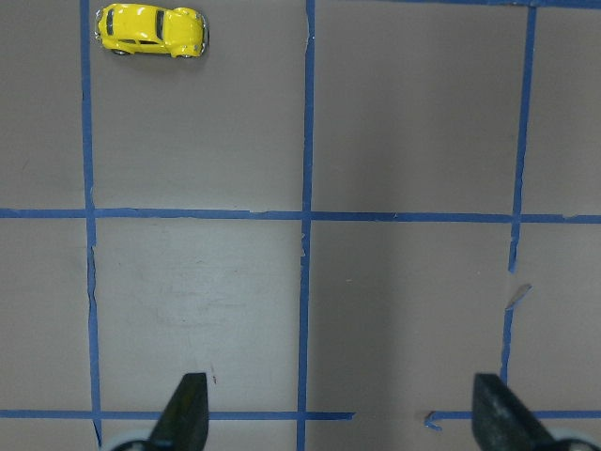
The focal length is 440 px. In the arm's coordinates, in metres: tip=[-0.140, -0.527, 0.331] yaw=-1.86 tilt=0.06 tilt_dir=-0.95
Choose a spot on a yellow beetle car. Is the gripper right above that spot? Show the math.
Yellow beetle car: at (128, 28)
Spot straight below the gripper: (305, 258)
Offset right in the picture: about -0.172 m
Offset up in the picture: about 0.241 m
Picture right, in the arm's axes = (cos(yaw), sin(yaw)) = (cos(-1.86), sin(-1.86)) = (-0.285, -0.958)
Picture up, in the arm's axes = (-sin(yaw), cos(yaw)) = (0.958, -0.285)
Move = offset right * picture right + offset up * picture up = -0.172 * (-0.285, -0.958) + 0.241 * (0.958, -0.285) = (0.280, 0.096) m
Target = tip + move = (-0.140, -0.527) + (0.280, 0.096) = (0.140, -0.431) m
Distance to move = sqrt(0.280^2 + 0.096^2) = 0.296 m
Lined up (within 0.02 m)? 0.296 >= 0.02, so no
